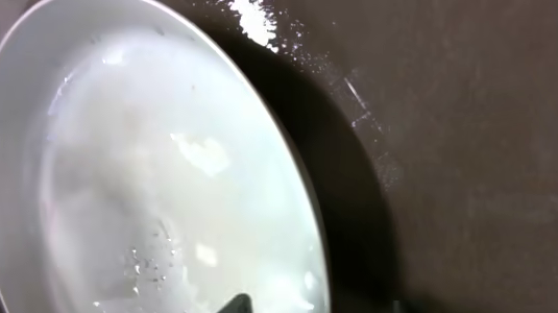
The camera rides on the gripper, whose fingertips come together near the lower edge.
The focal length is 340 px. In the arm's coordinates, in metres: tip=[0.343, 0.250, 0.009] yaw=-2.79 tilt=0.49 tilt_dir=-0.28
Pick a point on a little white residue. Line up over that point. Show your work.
Little white residue: pixel (257, 22)
Going straight down, the gripper lands at: (334, 295)
Gap right in the picture ≈ -0.030 m
Gap up in the picture ≈ 0.086 m
Picture right, in the arm's axes = (cos(yaw), sin(yaw)) = (cos(-2.79), sin(-2.79)) = (-0.939, -0.344)
Picture up, in the arm's axes = (-sin(yaw), cos(yaw)) = (0.344, -0.939)
Move = gap right × picture right + gap up × picture up = -0.030 × (-0.939, -0.344) + 0.086 × (0.344, -0.939) = (0.058, -0.070) m
New position = tip + move = (0.343, 0.250) + (0.058, -0.070) = (0.401, 0.180) m
Distance to move = √(0.058² + (-0.070)²) = 0.091 m
Lined up to begin with (within 0.02 m)? 0.091 ≥ 0.02, so no
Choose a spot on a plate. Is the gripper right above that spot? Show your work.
Plate: pixel (148, 210)
Going straight down, the gripper lands at: (334, 295)
Gap right in the picture ≈ -0.081 m
Gap up in the picture ≈ 0.019 m
Picture right, in the arm's axes = (cos(yaw), sin(yaw)) = (cos(-2.79), sin(-2.79)) = (-0.939, -0.344)
Picture up, in the arm's axes = (-sin(yaw), cos(yaw)) = (0.344, -0.939)
Move = gap right × picture right + gap up × picture up = -0.081 × (-0.939, -0.344) + 0.019 × (0.344, -0.939) = (0.083, 0.010) m
New position = tip + move = (0.343, 0.250) + (0.083, 0.010) = (0.426, 0.260) m
Distance to move = √(0.083² + 0.010²) = 0.084 m
Lined up (within 0.02 m)? 0.084 ≥ 0.02, so no
